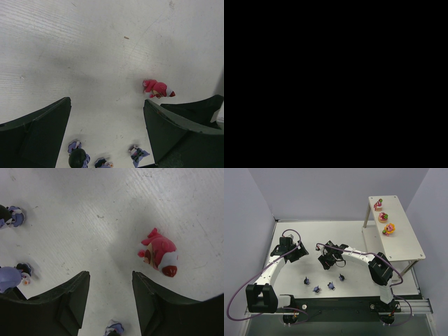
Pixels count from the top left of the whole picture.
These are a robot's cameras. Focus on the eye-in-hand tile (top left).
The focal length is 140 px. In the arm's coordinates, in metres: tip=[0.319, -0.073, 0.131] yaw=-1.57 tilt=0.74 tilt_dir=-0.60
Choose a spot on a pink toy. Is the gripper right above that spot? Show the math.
Pink toy: pixel (157, 89)
Spot straight below the gripper: (79, 77)
Error right in the image ≈ 0.154 m
Error up in the image ≈ -0.034 m
Image right, in the arm's axes = (cos(yaw), sin(yaw)) = (cos(-1.57), sin(-1.57)) = (0.001, -1.000)
Image up, in the arm's axes = (-sin(yaw), cos(yaw)) = (1.000, 0.001)
Move = error right × image right + error up × image up = 0.154 × (0.001, -1.000) + (-0.034) × (1.000, 0.001) = (-0.034, -0.154) m
New position = tip + move = (0.319, -0.073) + (-0.034, -0.154) = (0.285, -0.227) m
Length of the move = √((-0.034)² + (-0.154)²) = 0.158 m
Lined up (within 0.02 m)? 0.158 ≥ 0.02, so no
